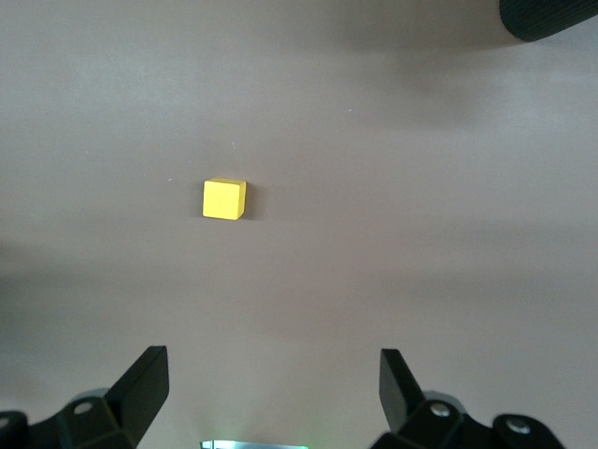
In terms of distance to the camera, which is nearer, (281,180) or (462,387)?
(281,180)

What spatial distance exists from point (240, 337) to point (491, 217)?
17.12 inches

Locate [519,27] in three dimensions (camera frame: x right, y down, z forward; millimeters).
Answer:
(271, -247, 447)

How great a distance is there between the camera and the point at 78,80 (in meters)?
0.516

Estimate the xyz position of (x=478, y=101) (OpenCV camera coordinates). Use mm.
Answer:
(244, -171, 494)

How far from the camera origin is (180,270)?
0.578 meters

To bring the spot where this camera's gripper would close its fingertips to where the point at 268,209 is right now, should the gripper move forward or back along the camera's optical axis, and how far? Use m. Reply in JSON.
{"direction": "forward", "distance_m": 0.382}

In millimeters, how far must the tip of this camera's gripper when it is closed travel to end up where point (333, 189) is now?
391

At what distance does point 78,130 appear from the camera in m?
0.533

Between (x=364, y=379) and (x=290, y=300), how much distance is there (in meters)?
0.189

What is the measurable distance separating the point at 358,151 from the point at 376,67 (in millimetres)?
114

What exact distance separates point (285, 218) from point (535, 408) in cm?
52.8

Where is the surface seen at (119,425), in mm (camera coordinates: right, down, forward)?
(-57, 63, 113)

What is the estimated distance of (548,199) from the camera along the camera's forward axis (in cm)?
52.0

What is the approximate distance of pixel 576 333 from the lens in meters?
0.566

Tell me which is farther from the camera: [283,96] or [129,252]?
[129,252]

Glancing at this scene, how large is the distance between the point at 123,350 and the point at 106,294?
0.347 ft

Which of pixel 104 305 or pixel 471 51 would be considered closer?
pixel 471 51

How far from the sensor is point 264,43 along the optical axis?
49.1cm

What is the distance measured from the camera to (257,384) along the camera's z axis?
0.622 metres

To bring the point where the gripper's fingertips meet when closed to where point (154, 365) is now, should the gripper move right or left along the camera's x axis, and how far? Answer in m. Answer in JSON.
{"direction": "left", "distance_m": 0.045}

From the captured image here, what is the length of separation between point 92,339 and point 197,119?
41.9 cm

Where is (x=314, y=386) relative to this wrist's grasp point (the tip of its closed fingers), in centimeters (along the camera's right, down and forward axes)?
(3.3, 21.5, 45.3)

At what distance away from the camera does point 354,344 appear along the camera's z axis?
593 mm

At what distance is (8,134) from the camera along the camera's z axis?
0.540 meters

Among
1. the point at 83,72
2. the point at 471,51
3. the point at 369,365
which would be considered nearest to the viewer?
the point at 471,51

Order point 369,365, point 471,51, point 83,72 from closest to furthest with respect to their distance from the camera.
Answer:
point 471,51 → point 83,72 → point 369,365
